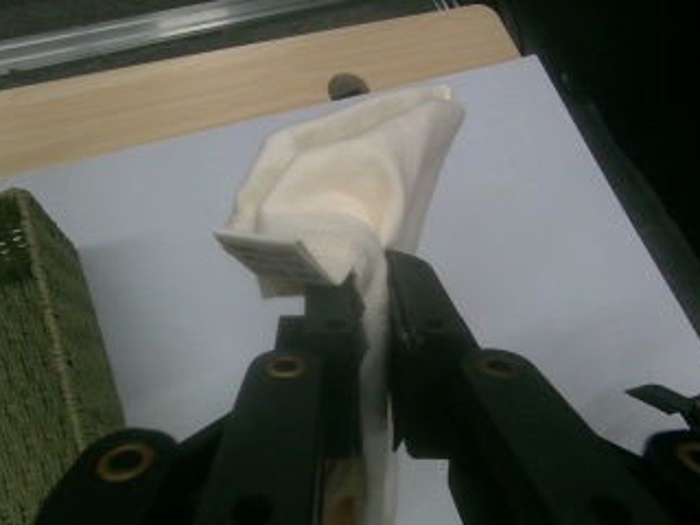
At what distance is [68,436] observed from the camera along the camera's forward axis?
0.346 metres

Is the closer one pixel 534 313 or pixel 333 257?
pixel 333 257

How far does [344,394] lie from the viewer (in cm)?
8.0

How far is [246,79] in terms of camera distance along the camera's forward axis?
19.59 inches

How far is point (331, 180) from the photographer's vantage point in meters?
0.123

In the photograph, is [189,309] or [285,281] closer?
[285,281]

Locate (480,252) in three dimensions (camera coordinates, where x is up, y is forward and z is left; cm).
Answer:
(1.0, 49.2, -13.1)

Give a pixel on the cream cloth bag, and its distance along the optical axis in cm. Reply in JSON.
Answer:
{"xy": [353, 197], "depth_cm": 12.3}

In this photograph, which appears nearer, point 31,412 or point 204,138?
point 31,412

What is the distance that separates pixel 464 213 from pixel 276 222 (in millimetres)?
411

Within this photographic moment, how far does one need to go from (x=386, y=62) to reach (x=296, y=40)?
105 millimetres

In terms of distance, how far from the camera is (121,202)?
1.343ft

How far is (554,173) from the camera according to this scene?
21.38 inches

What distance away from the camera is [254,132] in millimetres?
462

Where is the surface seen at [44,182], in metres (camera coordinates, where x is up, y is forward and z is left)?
(0.070, 0.396, 0.267)

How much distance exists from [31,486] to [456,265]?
1.323ft

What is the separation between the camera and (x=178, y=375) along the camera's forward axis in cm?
38.5

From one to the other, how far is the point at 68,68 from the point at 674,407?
136.0cm

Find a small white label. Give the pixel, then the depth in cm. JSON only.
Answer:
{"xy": [278, 259], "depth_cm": 9.3}
